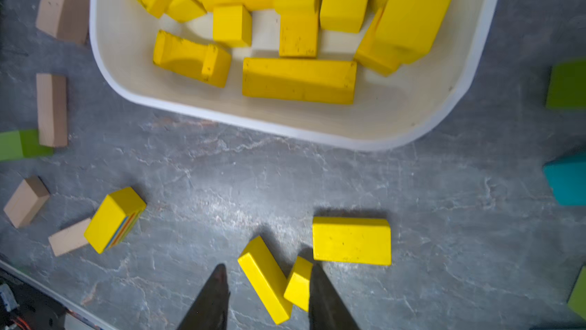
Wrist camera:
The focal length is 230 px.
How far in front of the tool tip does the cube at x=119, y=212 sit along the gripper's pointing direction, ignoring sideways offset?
11.4 cm.

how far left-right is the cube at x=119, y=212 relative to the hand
14.4 cm left.

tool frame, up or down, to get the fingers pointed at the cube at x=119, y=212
Down.

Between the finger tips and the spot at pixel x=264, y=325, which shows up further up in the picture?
The finger tips.

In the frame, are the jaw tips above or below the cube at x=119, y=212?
Below.

